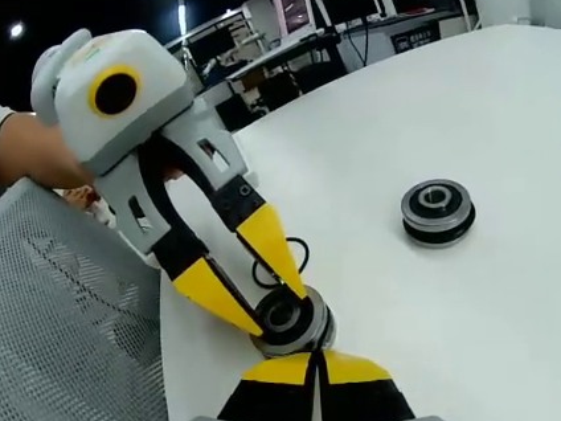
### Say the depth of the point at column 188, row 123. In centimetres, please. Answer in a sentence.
The range from the camera to the point at column 188, row 123 is 15.3 cm.

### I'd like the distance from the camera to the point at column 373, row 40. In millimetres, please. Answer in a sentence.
The estimated depth of the point at column 373, row 40 from the camera is 1702 mm.

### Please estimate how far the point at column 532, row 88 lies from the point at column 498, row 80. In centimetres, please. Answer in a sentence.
The point at column 532, row 88 and the point at column 498, row 80 sit about 5.7 cm from each other.

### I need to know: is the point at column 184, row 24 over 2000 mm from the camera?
yes

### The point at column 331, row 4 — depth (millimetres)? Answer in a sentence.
Measured from the camera, the point at column 331, row 4 is 2055 mm away.

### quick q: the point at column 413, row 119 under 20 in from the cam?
yes

